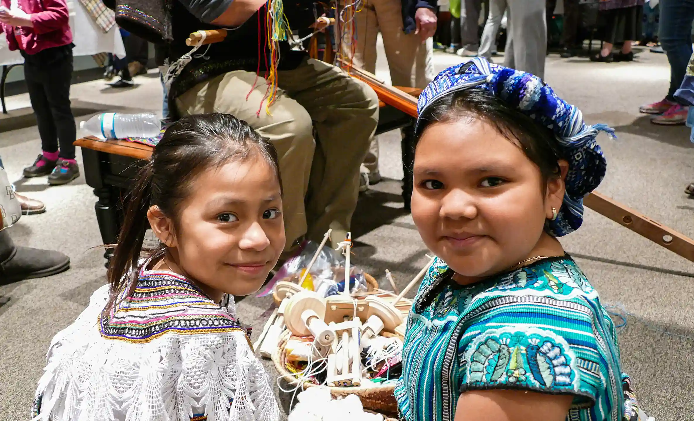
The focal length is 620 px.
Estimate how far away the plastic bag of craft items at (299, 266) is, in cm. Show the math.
Opposite edges: (260, 291), (366, 288)
Physical span ≈ 33.9 cm
Apparent span = √((366 - 260)² + (291 - 288)²) = 106 px
Depth = focal length · physical span / apparent span = 620 · 33.9 / 106 = 198.3 cm
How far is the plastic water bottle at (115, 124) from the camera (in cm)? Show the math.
Opposite edges: (80, 126), (160, 124)
Physical span ≈ 27.3 cm
Apparent span = √((160 - 80)² + (126 - 124)²) = 80 px
Depth = focal length · physical span / apparent span = 620 · 27.3 / 80 = 211.6 cm
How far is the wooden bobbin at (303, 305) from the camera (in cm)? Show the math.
Opposite edges: (304, 289), (304, 336)
Physical span ≈ 11.5 cm
Apparent span = 336 - 289 = 47 px
Depth = focal length · physical span / apparent span = 620 · 11.5 / 47 = 151.7 cm
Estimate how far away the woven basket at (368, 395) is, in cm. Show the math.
Opposite edges: (274, 351), (397, 414)
Physical span ≈ 30.3 cm
Apparent span = √((397 - 274)² + (414 - 351)²) = 138 px
Depth = focal length · physical span / apparent span = 620 · 30.3 / 138 = 136.1 cm
